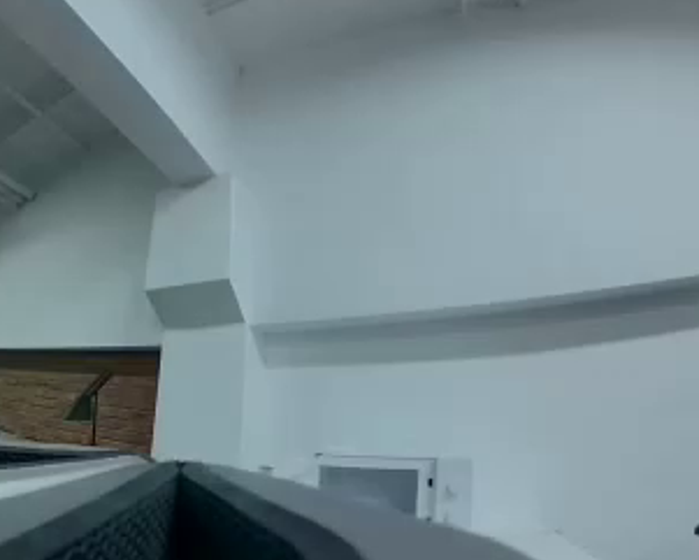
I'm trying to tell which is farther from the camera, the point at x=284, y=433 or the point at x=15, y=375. The point at x=15, y=375
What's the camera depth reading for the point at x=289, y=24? Around 1.8 m
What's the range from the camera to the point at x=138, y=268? Around 1.6 m
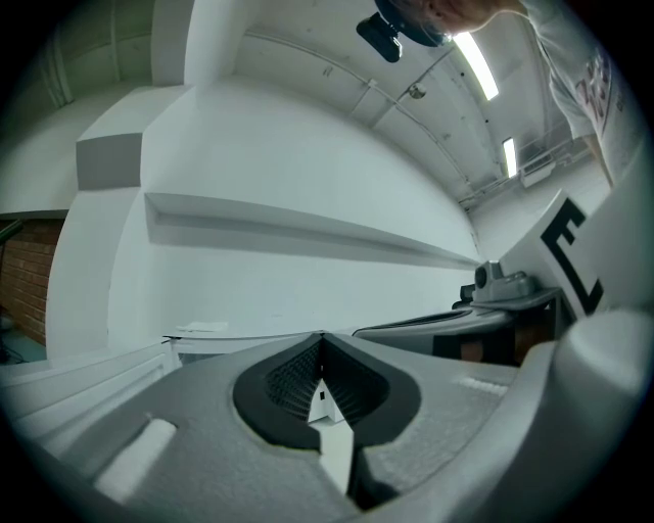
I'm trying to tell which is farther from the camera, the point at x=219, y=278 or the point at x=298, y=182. The point at x=298, y=182
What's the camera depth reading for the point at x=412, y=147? Around 1.9 m
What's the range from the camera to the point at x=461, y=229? Around 2.2 m
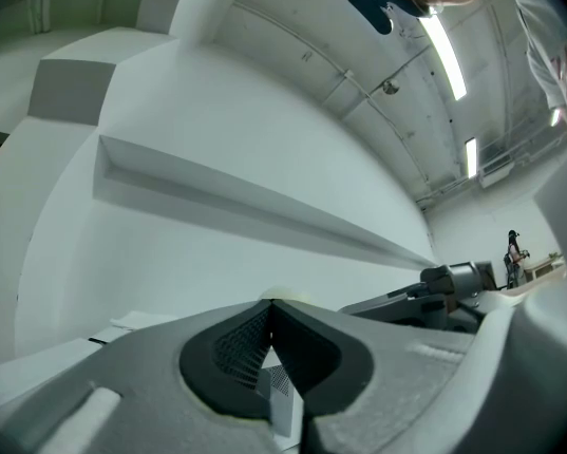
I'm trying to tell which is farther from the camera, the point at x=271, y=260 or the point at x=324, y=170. The point at x=324, y=170
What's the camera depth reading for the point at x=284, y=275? Around 0.7 m
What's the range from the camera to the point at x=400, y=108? Around 1.7 m
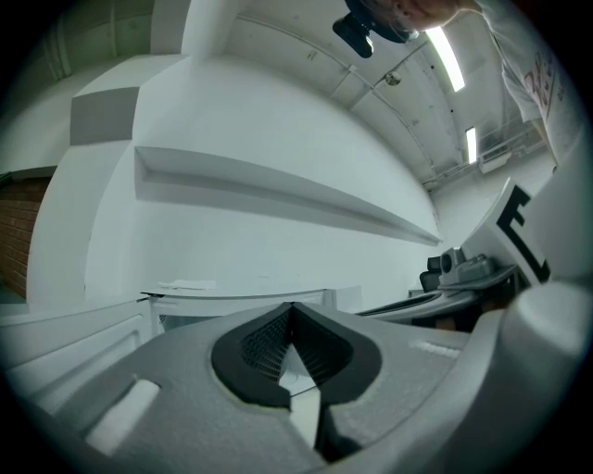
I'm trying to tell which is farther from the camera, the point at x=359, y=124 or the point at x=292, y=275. The point at x=359, y=124
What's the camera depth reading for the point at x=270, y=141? Around 0.6 m
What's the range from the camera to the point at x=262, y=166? Around 0.5 m
